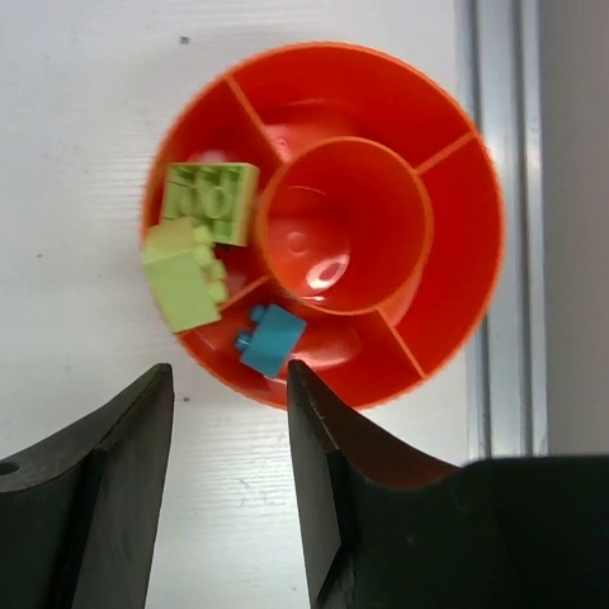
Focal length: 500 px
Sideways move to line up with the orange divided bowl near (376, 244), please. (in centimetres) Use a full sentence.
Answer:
For the fingers to line up with the orange divided bowl near (376, 244), the hand should shift 6.6 cm to the right.
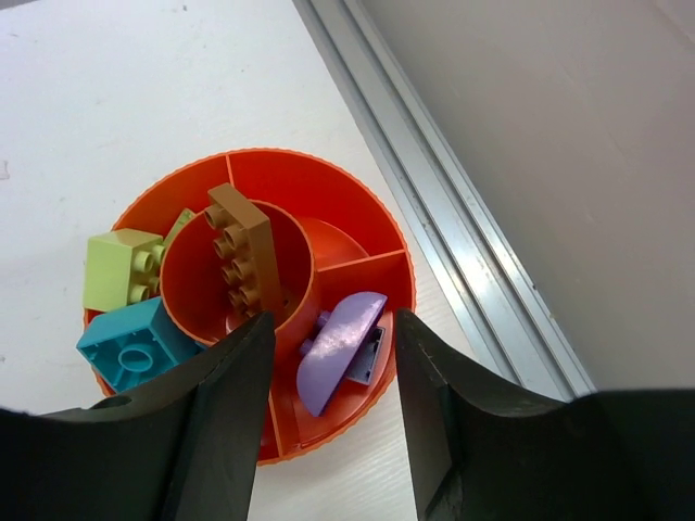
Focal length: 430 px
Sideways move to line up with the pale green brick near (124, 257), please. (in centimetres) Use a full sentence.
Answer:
For the fingers to line up with the pale green brick near (124, 257), the hand should shift 9.0 cm to the left.
